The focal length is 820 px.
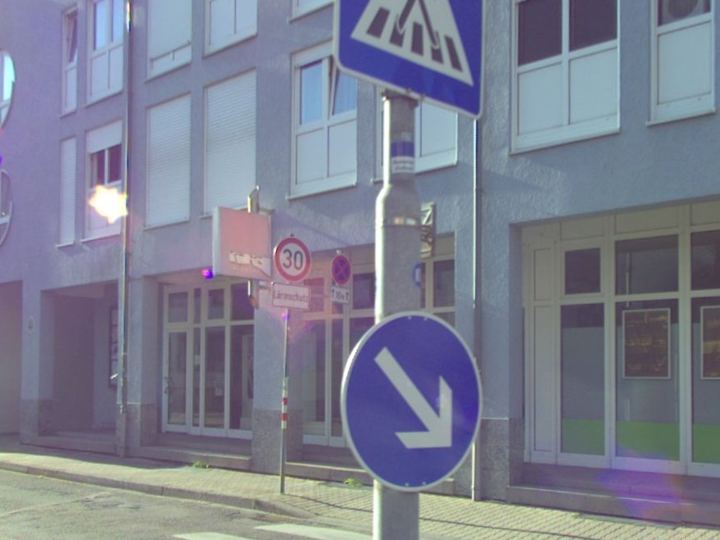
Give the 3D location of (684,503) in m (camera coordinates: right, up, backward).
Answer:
(4.00, -2.80, -9.84)

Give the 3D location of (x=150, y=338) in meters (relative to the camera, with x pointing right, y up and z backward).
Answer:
(-3.96, -1.26, -15.41)

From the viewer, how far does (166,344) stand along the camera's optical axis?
17.4m

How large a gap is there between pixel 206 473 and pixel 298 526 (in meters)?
4.73

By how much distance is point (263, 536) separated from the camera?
11513 mm

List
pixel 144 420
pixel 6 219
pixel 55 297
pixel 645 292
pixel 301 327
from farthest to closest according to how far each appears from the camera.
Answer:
1. pixel 6 219
2. pixel 55 297
3. pixel 144 420
4. pixel 645 292
5. pixel 301 327

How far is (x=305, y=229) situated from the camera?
12778mm

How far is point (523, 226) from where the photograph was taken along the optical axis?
1006 centimetres

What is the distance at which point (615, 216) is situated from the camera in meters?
9.29

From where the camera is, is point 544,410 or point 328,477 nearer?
point 544,410

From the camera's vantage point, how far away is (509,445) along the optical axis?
9.82 m

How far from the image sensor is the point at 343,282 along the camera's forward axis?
11.9m

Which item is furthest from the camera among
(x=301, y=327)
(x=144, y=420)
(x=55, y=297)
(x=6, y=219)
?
(x=6, y=219)

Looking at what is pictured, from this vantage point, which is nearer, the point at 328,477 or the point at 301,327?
the point at 301,327

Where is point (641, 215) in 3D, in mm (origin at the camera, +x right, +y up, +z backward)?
(3096, 581, -9080)

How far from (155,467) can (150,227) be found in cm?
439

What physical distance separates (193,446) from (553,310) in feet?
27.9

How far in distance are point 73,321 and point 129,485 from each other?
383 cm

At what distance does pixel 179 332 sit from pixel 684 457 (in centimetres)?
1065

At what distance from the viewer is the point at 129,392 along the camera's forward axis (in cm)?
1534

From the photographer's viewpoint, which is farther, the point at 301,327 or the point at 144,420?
the point at 144,420

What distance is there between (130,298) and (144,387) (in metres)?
1.70

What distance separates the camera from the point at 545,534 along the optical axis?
966 centimetres
